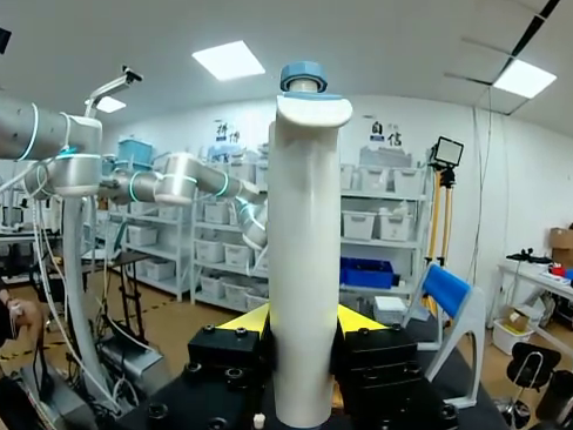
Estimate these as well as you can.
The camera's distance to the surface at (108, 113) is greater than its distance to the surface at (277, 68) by 3.1 feet.
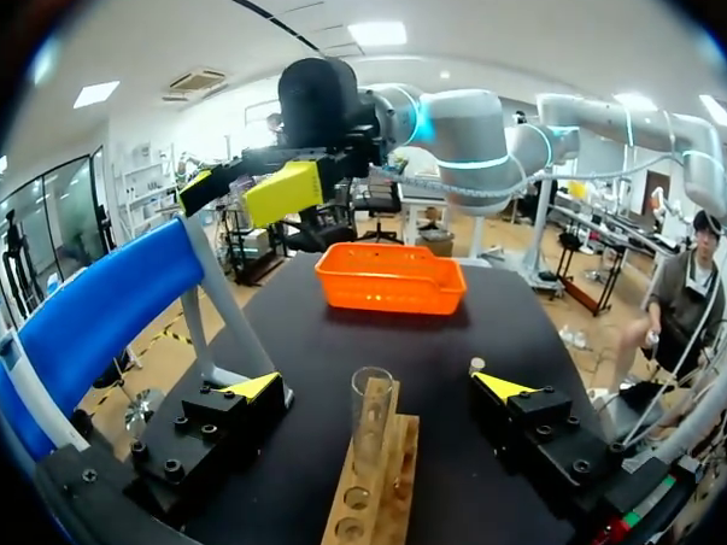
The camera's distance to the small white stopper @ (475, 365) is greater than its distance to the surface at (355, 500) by 0.6 feet.
